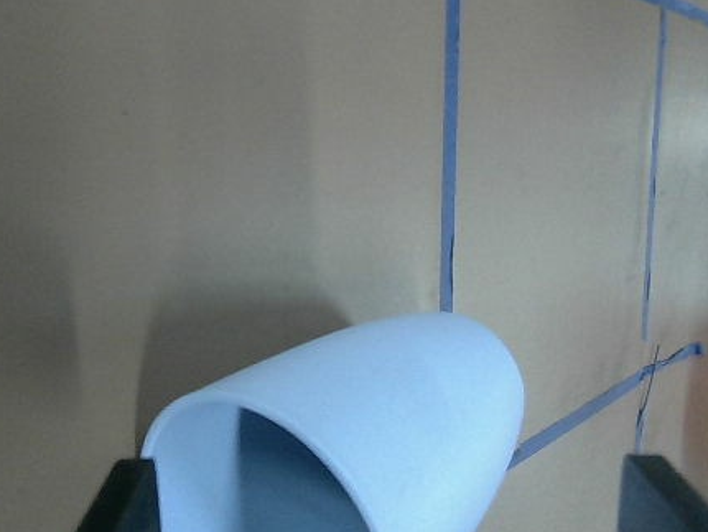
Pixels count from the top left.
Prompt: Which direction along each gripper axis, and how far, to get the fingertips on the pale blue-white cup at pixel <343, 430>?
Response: 0.009 m to the left / 0.003 m up / 0.014 m forward

